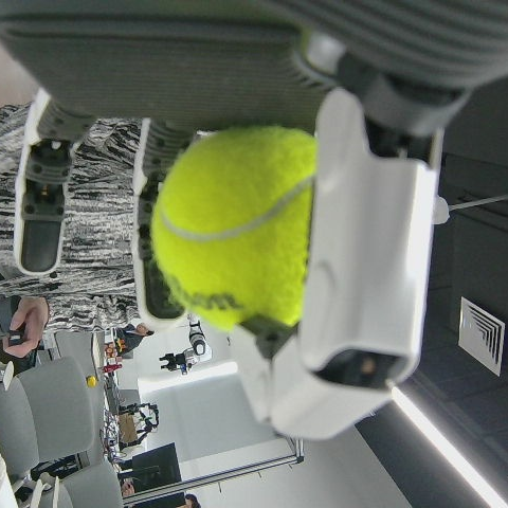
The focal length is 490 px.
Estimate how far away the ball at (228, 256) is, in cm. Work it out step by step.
Real size ≈ 4.6 cm
Edge pixels: (222, 329), (240, 128)
Size in the image = √((240 - 222)² + (329 - 128)²) = 202 px
Depth = focal length · real size / size in the image = 490 · 4.6 / 202 = 11.2 cm
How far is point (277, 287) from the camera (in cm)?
10.6
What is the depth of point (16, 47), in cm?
8.1
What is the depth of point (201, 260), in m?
0.11
